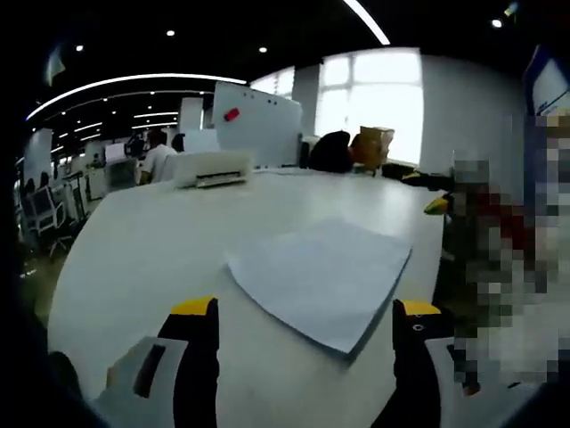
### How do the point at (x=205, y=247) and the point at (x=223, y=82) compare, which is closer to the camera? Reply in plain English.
The point at (x=205, y=247).

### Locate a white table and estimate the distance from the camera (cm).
(x=160, y=241), 28.9 cm

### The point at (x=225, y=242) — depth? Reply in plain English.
I'd say 31.9 cm.

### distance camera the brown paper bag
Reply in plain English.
153.9 cm or so.

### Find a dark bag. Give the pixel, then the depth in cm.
(x=329, y=152), 150.5 cm

